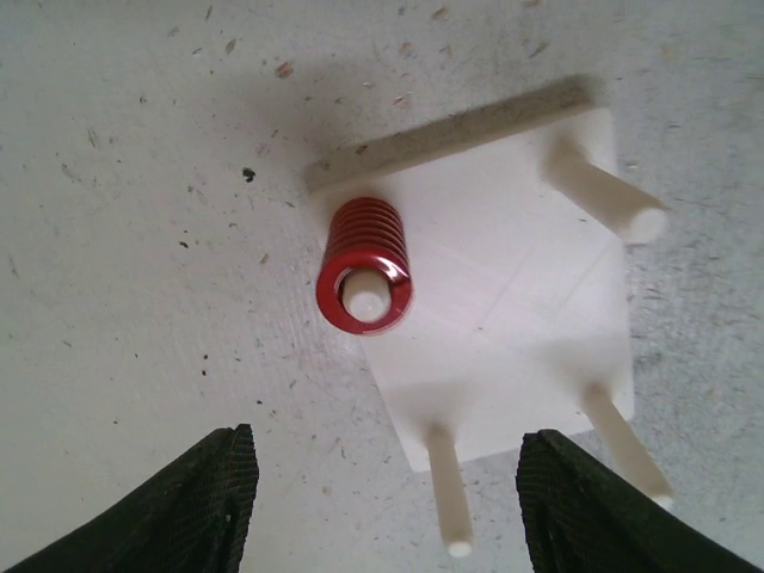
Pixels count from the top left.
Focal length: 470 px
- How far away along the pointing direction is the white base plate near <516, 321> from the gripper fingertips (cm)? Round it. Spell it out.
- Eleven centimetres
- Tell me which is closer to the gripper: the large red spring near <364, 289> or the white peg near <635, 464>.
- The large red spring
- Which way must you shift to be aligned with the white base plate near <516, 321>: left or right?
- Right
